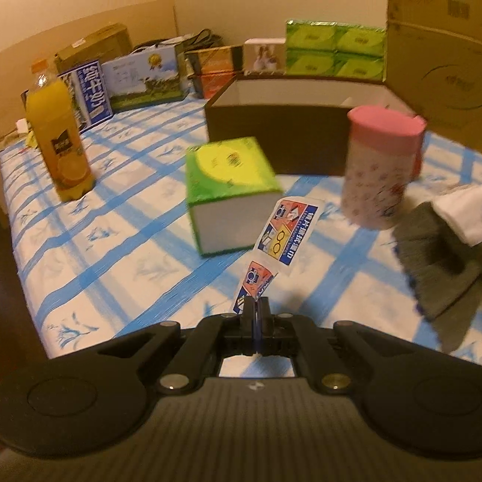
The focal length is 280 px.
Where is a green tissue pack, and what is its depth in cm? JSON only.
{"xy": [233, 188], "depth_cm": 27.5}
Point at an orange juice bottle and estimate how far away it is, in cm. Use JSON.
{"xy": [50, 114], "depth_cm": 33.9}
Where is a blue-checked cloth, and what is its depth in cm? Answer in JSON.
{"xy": [109, 263], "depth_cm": 31.6}
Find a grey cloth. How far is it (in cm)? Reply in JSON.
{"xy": [447, 271], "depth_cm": 23.1}
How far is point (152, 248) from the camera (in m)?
0.332
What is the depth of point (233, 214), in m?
0.284
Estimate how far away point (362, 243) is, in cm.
31.8
